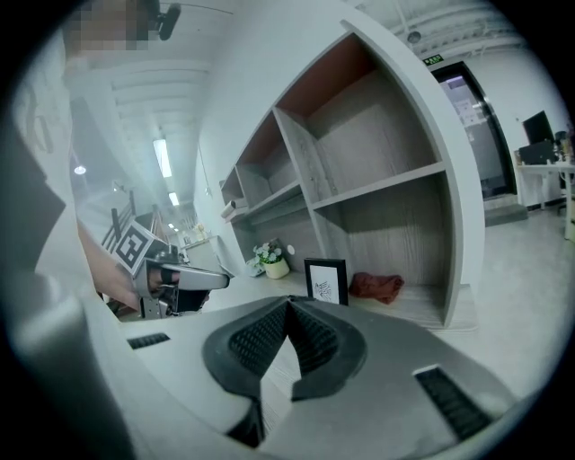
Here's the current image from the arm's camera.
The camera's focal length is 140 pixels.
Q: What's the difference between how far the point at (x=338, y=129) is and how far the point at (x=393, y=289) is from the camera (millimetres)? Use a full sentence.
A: The difference in camera distance, the point at (x=338, y=129) minus the point at (x=393, y=289), is 41 mm.
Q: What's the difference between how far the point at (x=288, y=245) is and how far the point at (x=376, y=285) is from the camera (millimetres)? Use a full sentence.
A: The difference in camera distance, the point at (x=288, y=245) minus the point at (x=376, y=285), is 331 mm.
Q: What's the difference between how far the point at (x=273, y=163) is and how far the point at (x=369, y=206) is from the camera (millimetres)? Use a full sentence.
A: The difference in camera distance, the point at (x=273, y=163) minus the point at (x=369, y=206), is 223 mm.
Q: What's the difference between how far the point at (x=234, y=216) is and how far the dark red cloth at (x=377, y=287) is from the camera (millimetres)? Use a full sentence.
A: The difference in camera distance, the point at (x=234, y=216) minus the dark red cloth at (x=377, y=287), is 297 mm.
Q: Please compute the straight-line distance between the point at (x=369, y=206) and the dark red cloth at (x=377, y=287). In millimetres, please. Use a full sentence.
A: In the real scene, the point at (x=369, y=206) and the dark red cloth at (x=377, y=287) are separated by 216 mm, point to point.
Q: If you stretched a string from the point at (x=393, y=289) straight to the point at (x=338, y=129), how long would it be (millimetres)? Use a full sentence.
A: The distance from the point at (x=393, y=289) to the point at (x=338, y=129) is 438 mm.
